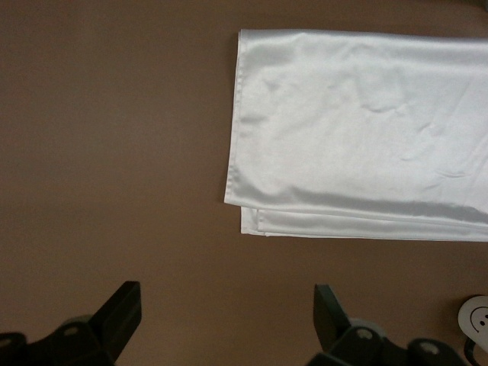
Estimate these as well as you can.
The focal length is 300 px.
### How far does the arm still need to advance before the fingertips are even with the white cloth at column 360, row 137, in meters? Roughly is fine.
About 0.38 m

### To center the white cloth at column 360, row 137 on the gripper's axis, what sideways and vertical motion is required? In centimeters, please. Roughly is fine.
21 cm right, then 12 cm up

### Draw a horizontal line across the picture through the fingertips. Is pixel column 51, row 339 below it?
Yes

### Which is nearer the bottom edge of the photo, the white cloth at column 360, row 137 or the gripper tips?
The gripper tips

